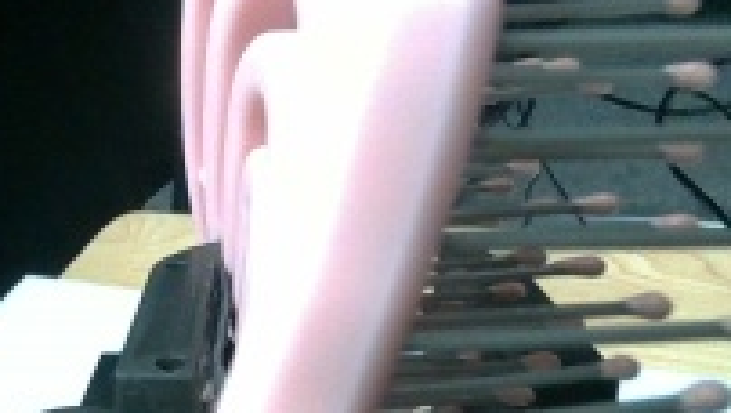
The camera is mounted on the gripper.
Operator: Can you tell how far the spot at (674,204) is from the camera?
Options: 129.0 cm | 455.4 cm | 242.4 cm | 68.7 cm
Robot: 129.0 cm
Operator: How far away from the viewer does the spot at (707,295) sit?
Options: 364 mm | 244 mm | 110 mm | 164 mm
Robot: 364 mm
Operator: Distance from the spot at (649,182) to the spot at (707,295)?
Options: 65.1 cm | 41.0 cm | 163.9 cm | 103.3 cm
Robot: 103.3 cm
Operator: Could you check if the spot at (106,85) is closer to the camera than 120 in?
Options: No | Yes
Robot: Yes
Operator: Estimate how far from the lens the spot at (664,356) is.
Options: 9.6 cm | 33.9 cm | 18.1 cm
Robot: 33.9 cm
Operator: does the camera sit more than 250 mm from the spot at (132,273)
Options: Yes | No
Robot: Yes
